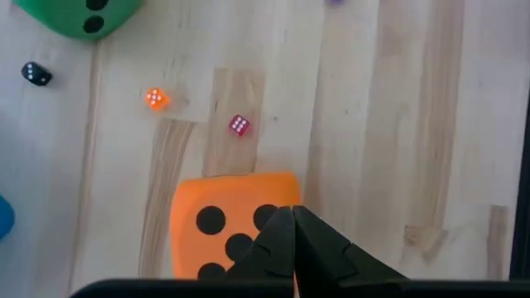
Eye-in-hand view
To bring the green die at [83, 19] to the orange-red die at [224, 206], should the robot move it toward the left or the right side of the image?
=> Right.
quick one: in the image, would the green die at [83, 19] go down or up to get to the orange-red die at [224, 206]?
=> Down.
Should the robot shift its gripper right or left to close the space between the gripper and the orange die at [158, 99]?
=> Left.
